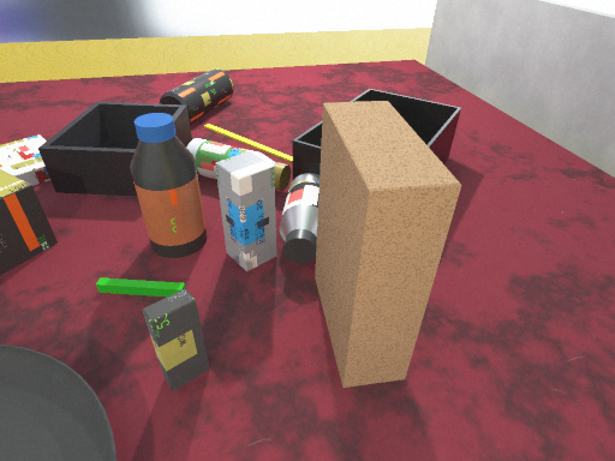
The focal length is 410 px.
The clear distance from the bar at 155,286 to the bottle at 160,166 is 4 centimetres.
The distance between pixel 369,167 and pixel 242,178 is 14 centimetres.
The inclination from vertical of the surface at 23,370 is 59°.
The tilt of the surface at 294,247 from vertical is 0°.
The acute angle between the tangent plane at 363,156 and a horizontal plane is 0°.
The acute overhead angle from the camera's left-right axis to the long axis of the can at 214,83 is 69°.
